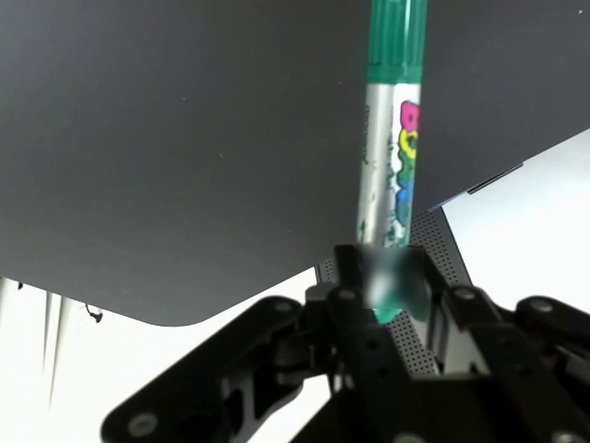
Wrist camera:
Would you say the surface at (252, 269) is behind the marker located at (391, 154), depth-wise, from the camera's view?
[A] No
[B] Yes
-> [B] Yes
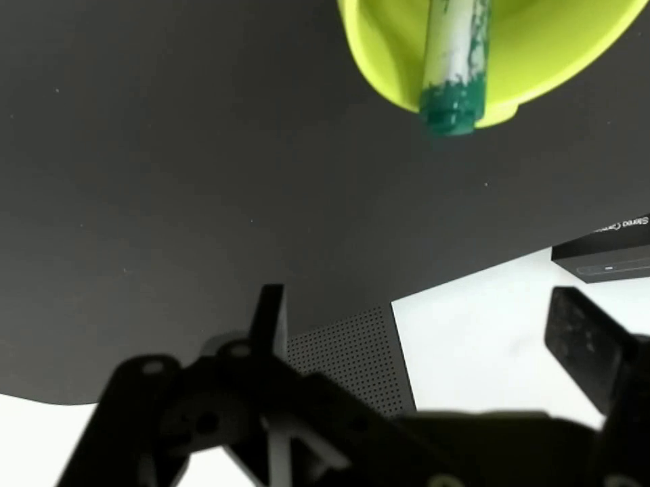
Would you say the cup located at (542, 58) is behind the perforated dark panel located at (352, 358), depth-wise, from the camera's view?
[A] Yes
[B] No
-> [B] No
